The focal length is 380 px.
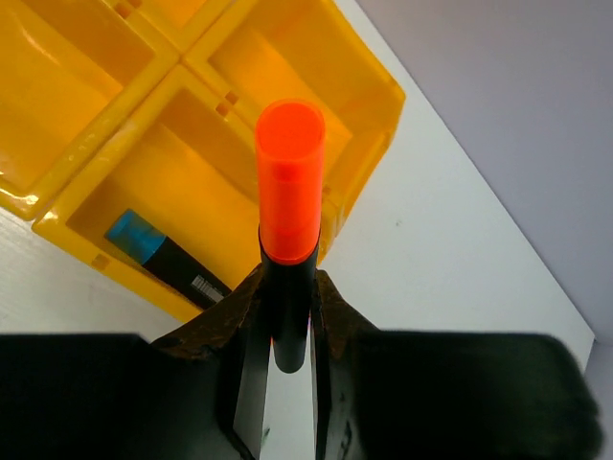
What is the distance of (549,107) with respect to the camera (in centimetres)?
36.5

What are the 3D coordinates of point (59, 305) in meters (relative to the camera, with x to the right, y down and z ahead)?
(-0.164, 0.048, 0.248)

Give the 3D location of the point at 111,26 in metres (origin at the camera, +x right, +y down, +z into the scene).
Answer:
(-0.108, -0.115, 0.207)

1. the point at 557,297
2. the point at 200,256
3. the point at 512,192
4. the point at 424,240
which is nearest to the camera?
the point at 200,256

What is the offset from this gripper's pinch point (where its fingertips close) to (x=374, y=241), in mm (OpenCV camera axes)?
(77, -9, 245)

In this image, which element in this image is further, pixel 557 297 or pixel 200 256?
pixel 557 297

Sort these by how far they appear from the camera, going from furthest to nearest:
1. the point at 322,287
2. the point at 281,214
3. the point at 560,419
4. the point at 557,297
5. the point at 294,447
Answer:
the point at 557,297
the point at 294,447
the point at 322,287
the point at 281,214
the point at 560,419

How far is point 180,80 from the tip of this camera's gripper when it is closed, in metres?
0.139

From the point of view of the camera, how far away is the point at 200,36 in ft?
0.721

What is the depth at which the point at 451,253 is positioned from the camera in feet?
1.516

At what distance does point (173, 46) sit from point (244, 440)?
209 millimetres

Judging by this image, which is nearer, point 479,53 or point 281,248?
point 281,248

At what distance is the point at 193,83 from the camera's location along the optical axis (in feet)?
0.714

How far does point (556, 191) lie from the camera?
44.9 centimetres

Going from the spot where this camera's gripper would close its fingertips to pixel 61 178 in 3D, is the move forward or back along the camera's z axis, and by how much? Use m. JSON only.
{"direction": "forward", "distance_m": 0.035}

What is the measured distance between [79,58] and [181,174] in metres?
0.100

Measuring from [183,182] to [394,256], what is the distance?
235mm

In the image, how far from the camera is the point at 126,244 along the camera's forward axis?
25.4 cm

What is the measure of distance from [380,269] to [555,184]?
0.240m

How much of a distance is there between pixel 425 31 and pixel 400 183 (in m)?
0.153

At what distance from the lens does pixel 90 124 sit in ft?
0.629

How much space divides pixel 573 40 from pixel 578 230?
271 millimetres

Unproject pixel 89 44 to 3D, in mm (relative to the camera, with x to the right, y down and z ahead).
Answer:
(-139, -121, 238)

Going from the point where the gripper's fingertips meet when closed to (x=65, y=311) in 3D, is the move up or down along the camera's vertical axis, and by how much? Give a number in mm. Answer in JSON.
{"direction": "down", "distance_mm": 36}

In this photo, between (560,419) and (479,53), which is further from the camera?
(479,53)

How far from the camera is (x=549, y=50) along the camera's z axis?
1.056 feet

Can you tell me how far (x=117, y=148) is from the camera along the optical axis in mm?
197
